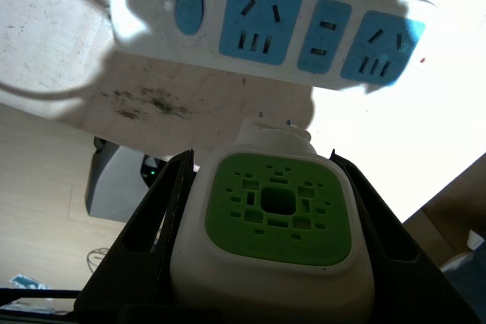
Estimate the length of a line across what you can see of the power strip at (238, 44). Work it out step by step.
Actual span ~ 15.9 cm
Opposite edges: (119, 44), (426, 44)
Apparent span = 426 - 119 = 307 px
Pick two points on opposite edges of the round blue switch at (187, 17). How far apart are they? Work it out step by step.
Actual span ~ 1.3 cm
Opposite edges: (175, 17), (202, 17)
Apparent span = 202 - 175 = 27 px
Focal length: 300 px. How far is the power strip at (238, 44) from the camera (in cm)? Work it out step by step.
Distance from the camera = focal length * actual span / apparent span = 300 * 15.9 / 307 = 15.5 cm
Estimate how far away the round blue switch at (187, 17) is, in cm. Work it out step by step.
Distance from the camera = focal length * actual span / apparent span = 300 * 1.3 / 27 = 14.4 cm
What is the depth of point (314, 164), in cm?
9.9
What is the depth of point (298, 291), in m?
0.07
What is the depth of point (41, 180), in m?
1.07
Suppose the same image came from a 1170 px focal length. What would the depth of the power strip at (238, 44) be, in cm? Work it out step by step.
Distance from the camera = focal length * actual span / apparent span = 1170 * 15.9 / 307 = 60.6 cm
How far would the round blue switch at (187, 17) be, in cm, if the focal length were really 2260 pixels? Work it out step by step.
Distance from the camera = focal length * actual span / apparent span = 2260 * 1.3 / 27 = 108.8 cm
